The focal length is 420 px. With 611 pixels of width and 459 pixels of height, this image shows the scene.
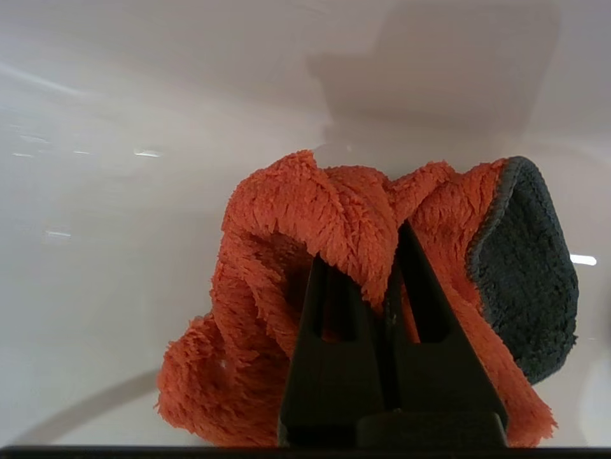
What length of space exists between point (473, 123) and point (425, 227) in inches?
2.62

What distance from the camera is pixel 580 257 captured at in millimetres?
169

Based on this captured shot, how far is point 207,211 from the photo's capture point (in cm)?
16.3

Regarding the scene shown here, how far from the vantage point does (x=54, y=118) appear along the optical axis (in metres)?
0.147

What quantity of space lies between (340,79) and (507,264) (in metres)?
0.088

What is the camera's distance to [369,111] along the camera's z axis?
0.167m

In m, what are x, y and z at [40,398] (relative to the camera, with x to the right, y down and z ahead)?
(-0.087, 0.055, 0.140)

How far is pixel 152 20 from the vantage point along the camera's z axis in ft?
0.437

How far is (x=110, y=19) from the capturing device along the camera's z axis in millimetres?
132

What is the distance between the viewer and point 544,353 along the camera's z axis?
0.136m

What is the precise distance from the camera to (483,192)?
0.128 metres

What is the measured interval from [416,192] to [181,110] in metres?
0.093

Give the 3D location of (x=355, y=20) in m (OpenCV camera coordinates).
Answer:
(0.016, -0.067, 0.133)

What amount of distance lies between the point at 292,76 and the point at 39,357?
129 millimetres

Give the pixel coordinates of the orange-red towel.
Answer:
(275,305)
